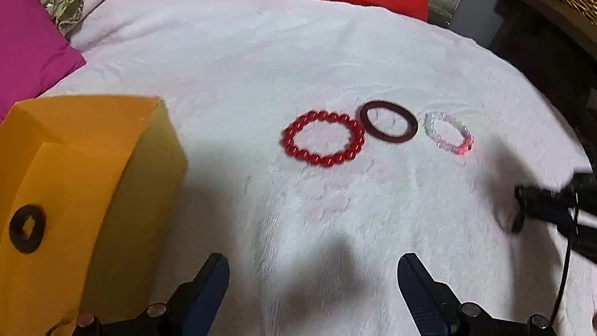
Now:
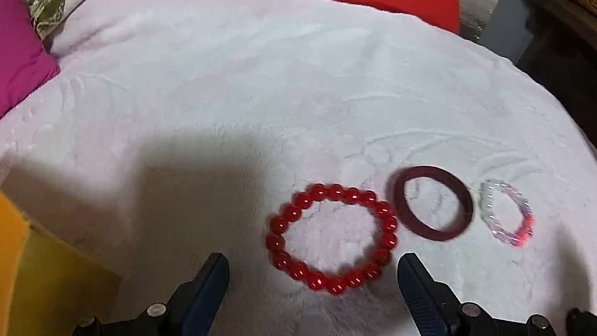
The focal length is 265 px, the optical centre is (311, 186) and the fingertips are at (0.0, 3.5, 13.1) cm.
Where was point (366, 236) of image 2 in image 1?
[344, 139]
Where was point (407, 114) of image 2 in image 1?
[373, 75]
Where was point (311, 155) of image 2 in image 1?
[307, 97]
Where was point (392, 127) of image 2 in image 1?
[361, 82]
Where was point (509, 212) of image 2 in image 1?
[451, 133]
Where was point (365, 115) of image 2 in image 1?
[343, 75]
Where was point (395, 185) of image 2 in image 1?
[362, 111]
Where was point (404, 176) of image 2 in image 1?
[367, 106]
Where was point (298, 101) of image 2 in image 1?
[296, 68]
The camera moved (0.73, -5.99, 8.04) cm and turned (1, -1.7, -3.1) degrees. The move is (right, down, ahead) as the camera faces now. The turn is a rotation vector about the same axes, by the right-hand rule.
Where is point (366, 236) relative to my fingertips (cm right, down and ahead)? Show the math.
In image 1: (344, 139)
Lens distortion: small
Corrected for the turn = (344, 139) rotated by (-1, 1.7, 3.1) degrees = (354, 146)
Shift in y = 146 - 236 = -90 px
Pixels from centre = 146 - 186 = -40 px
Depth = (focal length · move down - pixels from centre · move ahead) / shift = (265 · (-5.99) - (-40) · 8.04) / (-90) = (-1587.35 - (-321.6)) / (-90) = -1265.75 / (-90) = 14.1 cm
Right of the camera = (x - centre x) · depth / focal length = (366 - 311) · 14.1 / 265 = 2.9 cm
Down from the camera = (y - centre y) · depth / focal length = (236 - 186) · 14.1 / 265 = 2.7 cm
From the fingertips = (right, down, depth) - fingertips = (2.9, 2.7, 14.1) - (0.0, 3.5, 13.1) = (2.9, -0.8, 1.0) cm
Between the fingers? maybe
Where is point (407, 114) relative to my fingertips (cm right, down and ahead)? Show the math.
In image 1: (373, 75)
Lens distortion: too large to triangulate
Depth by eye ≈ 19.5 cm
Right of the camera ≈ 7.6 cm
Down from the camera ≈ -5.7 cm
From the fingertips = (right, down, depth) - fingertips = (7.6, -5.7, 19.5) - (0.0, 3.5, 13.1) = (7.6, -9.2, 6.4) cm
Between the fingers? no
